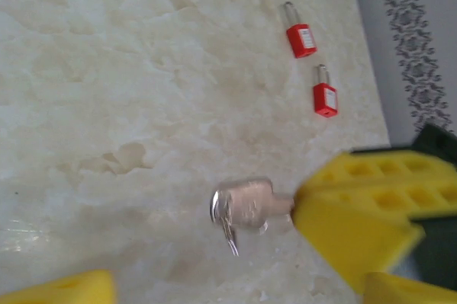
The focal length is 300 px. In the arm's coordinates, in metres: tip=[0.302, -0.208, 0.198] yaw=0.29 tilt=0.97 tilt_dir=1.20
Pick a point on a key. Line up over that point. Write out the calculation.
Key: at (244, 207)
Going straight down, the gripper lands at: (76, 266)
Offset right in the picture ≈ 0.008 m
Offset up in the picture ≈ 0.026 m
Picture right, in the arm's axes = (cos(yaw), sin(yaw)) = (cos(0.29), sin(0.29)) = (0.958, 0.286)
Picture up, in the arm's axes = (-sin(yaw), cos(yaw)) = (-0.286, 0.958)
Move = offset right × picture right + offset up × picture up = 0.008 × (0.958, 0.286) + 0.026 × (-0.286, 0.958) = (0.000, 0.027) m
New position = tip + move = (0.302, -0.208) + (0.000, 0.027) = (0.302, -0.181) m
Length of the move = √(0.000² + 0.027²) = 0.027 m
Lined up already (within 0.02 m)? 0.027 ≥ 0.02, so no
